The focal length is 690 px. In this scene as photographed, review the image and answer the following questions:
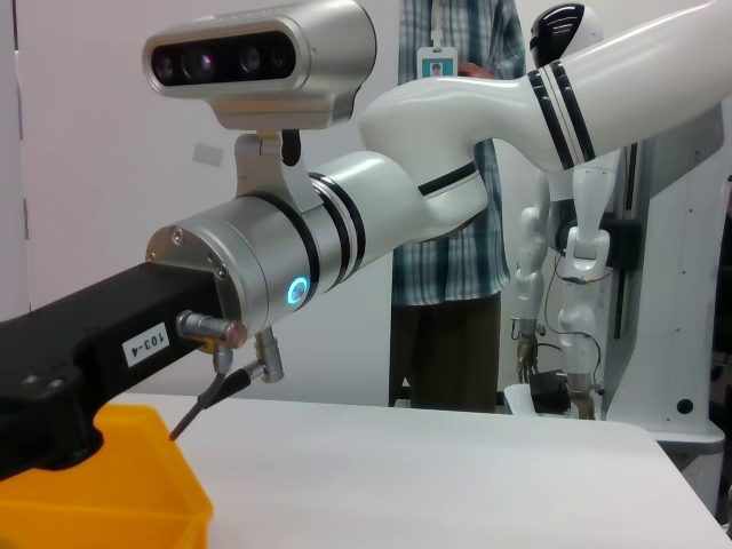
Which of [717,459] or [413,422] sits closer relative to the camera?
[413,422]

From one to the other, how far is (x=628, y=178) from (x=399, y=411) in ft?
4.63

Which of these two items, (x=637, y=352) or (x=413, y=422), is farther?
(x=637, y=352)

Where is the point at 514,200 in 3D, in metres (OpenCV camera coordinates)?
(0.585, -0.287, 2.610)

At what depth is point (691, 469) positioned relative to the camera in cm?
187.3

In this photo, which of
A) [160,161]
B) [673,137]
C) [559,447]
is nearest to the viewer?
[559,447]

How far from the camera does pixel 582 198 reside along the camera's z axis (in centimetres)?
175.5

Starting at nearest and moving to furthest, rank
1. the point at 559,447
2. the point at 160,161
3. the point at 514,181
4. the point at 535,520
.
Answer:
the point at 535,520 → the point at 559,447 → the point at 160,161 → the point at 514,181

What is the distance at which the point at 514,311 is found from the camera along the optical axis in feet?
8.79

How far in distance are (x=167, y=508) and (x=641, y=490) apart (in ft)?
1.23

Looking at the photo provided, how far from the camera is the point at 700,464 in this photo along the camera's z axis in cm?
186.9

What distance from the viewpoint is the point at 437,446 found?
0.64 m

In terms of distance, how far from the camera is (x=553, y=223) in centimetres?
203.0

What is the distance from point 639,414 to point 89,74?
1698 millimetres

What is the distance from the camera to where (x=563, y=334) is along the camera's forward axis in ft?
5.96

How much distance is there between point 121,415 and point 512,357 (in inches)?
97.70

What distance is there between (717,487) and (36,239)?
5.961ft

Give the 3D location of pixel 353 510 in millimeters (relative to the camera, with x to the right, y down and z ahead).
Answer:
(-3, 175, 524)

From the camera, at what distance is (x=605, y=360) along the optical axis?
196.2 centimetres

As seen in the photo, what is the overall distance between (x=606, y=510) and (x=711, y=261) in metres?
1.51

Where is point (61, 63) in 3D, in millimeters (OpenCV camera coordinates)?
(-307, -222, 728)

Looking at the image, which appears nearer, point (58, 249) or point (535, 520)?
point (535, 520)

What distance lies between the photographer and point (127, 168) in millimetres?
749
